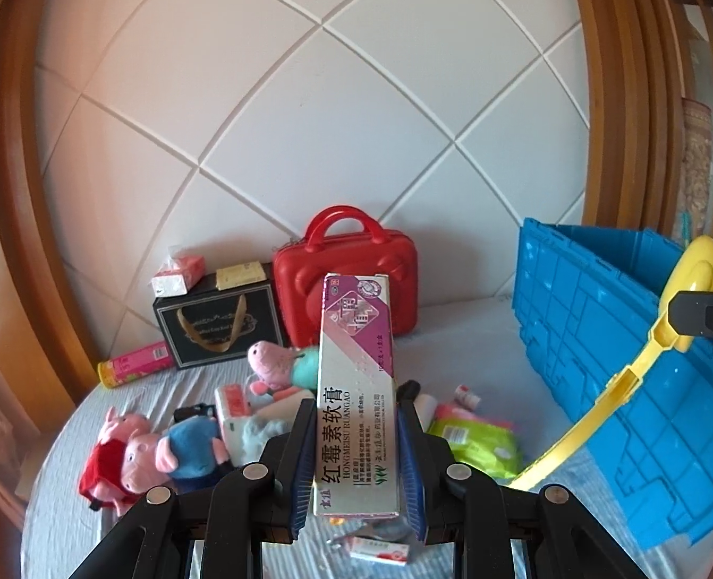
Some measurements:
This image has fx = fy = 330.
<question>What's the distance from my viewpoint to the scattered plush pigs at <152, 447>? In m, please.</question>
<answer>0.389 m or so.</answer>
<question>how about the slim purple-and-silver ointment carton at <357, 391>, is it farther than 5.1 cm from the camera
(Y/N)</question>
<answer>Y</answer>
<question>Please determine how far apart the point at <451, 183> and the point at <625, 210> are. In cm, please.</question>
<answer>58.6 cm</answer>
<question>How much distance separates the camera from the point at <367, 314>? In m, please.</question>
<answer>Estimated at 0.135 m.</answer>
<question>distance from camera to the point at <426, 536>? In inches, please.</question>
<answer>Its depth is about 2.3 in.</answer>
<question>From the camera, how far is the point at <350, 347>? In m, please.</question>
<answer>It's roughly 0.126 m from the lens.</answer>
